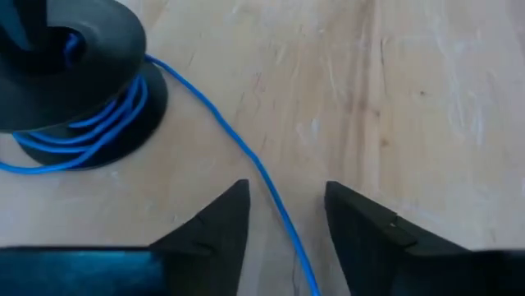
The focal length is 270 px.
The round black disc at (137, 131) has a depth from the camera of 11 cm.
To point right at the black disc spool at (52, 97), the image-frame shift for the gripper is up.
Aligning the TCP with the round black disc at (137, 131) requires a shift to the left.
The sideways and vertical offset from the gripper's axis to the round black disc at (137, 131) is 6 cm to the left and 2 cm up.
